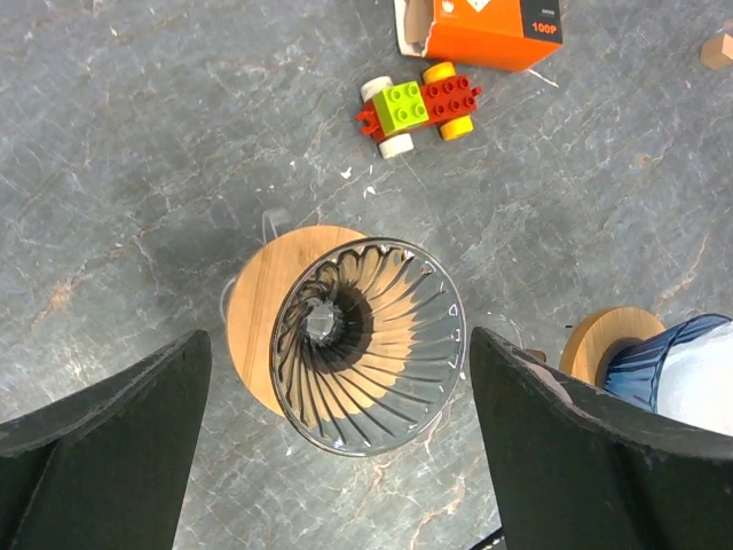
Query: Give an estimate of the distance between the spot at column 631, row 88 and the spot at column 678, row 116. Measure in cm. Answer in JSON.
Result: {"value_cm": 7.7}
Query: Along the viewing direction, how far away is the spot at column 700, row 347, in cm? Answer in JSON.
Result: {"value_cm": 25.7}
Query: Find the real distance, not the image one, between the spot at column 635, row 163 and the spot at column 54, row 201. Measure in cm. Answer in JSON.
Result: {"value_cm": 55.5}
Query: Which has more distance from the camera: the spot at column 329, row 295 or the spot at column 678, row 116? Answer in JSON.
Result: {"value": "spot at column 678, row 116"}
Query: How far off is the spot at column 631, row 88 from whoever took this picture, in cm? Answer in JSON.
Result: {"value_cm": 55.2}
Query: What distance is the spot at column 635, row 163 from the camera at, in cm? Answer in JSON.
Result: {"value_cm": 54.9}
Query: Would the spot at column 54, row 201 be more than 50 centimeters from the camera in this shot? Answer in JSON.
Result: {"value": false}
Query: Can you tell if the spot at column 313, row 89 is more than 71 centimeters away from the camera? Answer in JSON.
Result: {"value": false}
